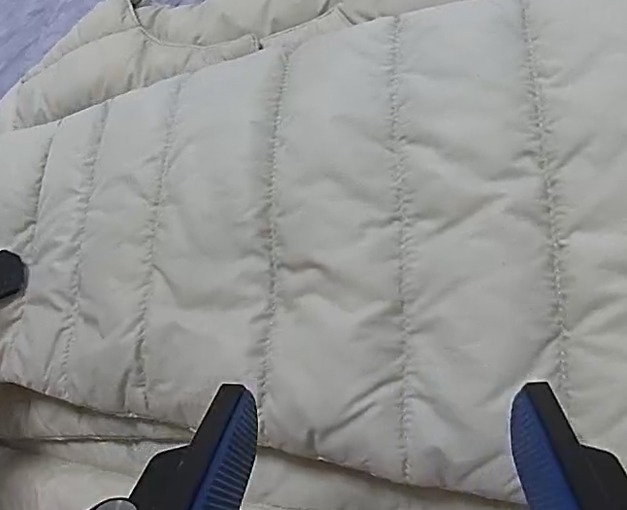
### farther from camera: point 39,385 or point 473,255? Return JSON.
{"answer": "point 39,385"}

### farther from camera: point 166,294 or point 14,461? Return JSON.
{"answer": "point 14,461"}

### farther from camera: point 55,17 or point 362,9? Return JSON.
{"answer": "point 55,17"}

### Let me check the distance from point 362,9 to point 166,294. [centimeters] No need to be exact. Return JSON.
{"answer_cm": 13}

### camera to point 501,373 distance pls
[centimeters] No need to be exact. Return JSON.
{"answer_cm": 14}

